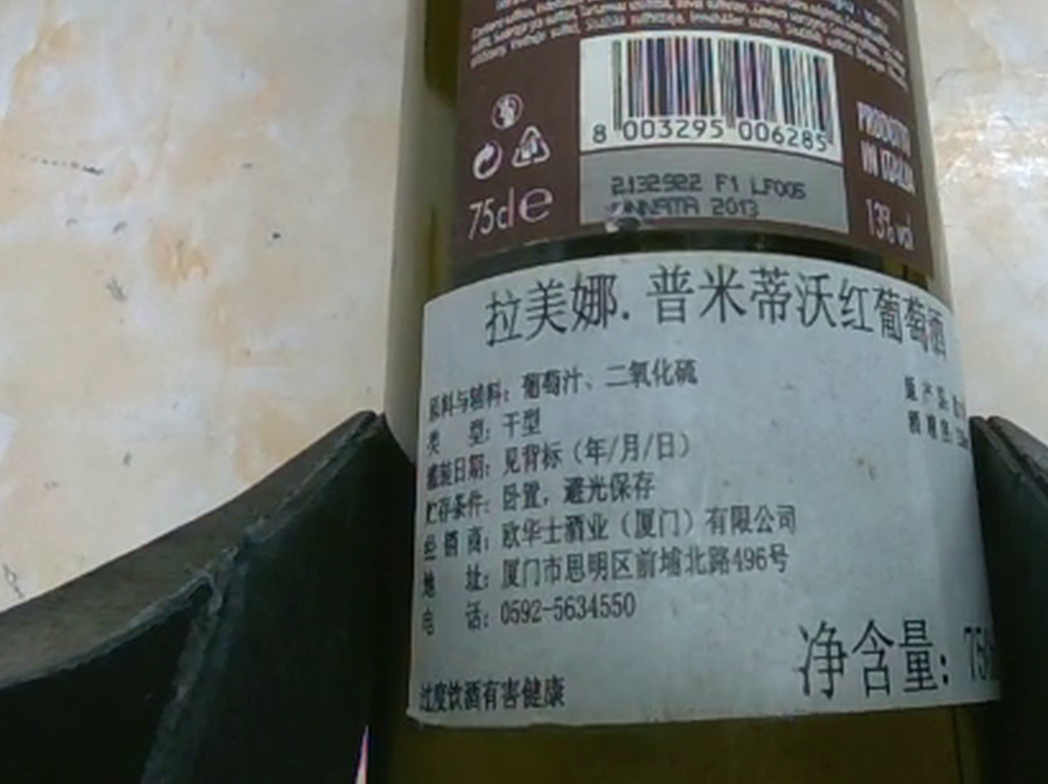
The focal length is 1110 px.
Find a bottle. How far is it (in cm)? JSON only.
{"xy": [681, 739], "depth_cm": 9.8}
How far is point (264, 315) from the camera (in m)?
0.218
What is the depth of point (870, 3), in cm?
13.3
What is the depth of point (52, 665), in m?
0.069
